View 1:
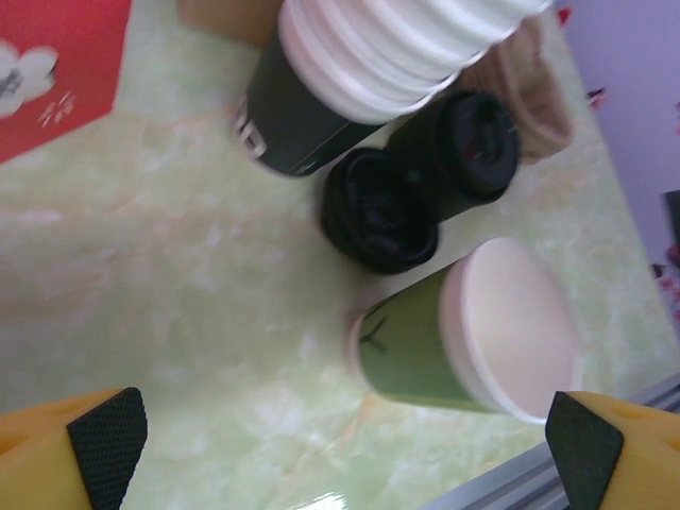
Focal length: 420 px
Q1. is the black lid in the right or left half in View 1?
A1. Right

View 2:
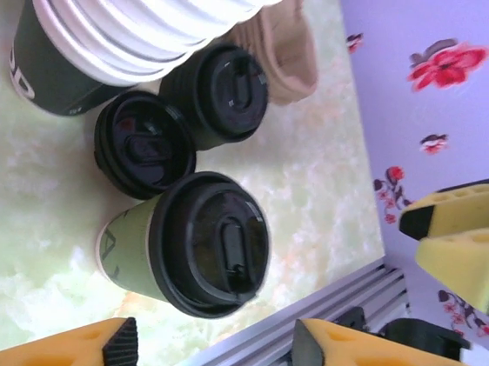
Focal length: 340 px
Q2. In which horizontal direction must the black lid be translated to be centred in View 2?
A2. Right

